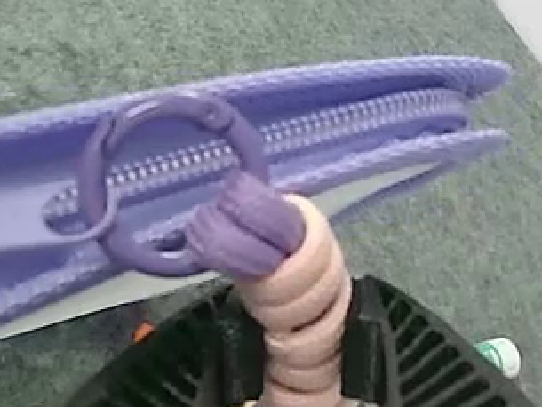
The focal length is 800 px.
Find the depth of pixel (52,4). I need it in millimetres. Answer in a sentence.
The distance from the camera to pixel (52,4) is 380 millimetres.
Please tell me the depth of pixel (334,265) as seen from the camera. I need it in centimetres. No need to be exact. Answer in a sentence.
Measured from the camera, pixel (334,265) is 12 centimetres away.
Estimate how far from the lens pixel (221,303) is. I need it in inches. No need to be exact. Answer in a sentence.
The distance from the camera to pixel (221,303) is 5 inches.
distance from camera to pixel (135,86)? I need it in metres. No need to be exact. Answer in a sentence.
The range from the camera to pixel (135,86) is 0.38 metres.
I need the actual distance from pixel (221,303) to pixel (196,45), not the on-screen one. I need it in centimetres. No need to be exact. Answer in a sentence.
A string stretched from pixel (221,303) to pixel (196,45) would measure 30 centimetres.
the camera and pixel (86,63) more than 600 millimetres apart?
no
